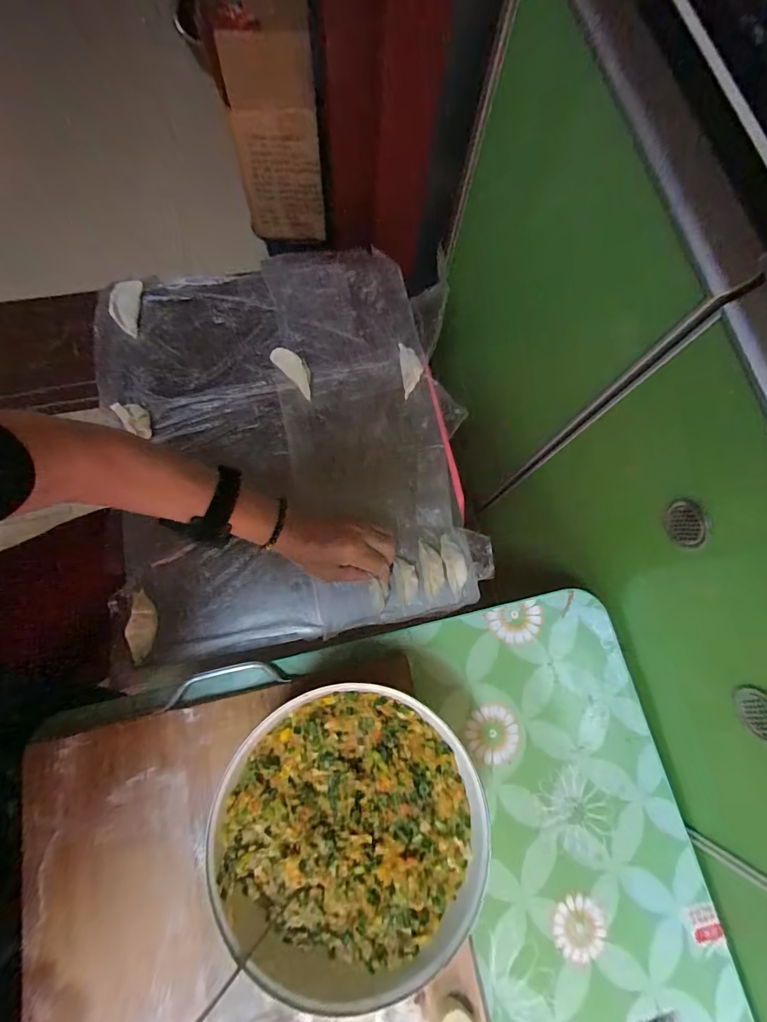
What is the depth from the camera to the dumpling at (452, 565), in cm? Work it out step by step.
Edge pixels: (444, 535), (459, 594)
Actual size across the line of sight ≈ 7.0 cm
Size in the image = √((459 − 444)² + (594 − 535)²) = 61 px
Focal length ≈ 410 px
Depth = focal length × actual size / size in the image = 410 × 7.0 / 61 = 47.0 cm
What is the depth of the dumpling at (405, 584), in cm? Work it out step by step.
Edge pixels: (399, 557), (409, 604)
Actual size across the line of sight ≈ 5.4 cm
Size in the image = √((409 − 399)² + (604 − 557)²) = 48 px
Depth = focal length × actual size / size in the image = 410 × 5.4 / 48 = 46.1 cm
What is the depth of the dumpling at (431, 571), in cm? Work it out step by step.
Edge pixels: (421, 542), (432, 597)
Actual size across the line of sight ≈ 6.6 cm
Size in the image = √((432 − 421)² + (597 − 542)²) = 56 px
Depth = focal length × actual size / size in the image = 410 × 6.6 / 56 = 48.3 cm
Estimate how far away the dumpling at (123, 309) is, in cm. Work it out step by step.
Edge pixels: (138, 280), (131, 338)
Actual size across the line of sight ≈ 7.7 cm
Size in the image = √((138 − 131)² + (338 − 280)²) = 58 px
Depth = focal length × actual size / size in the image = 410 × 7.7 / 58 = 54.4 cm
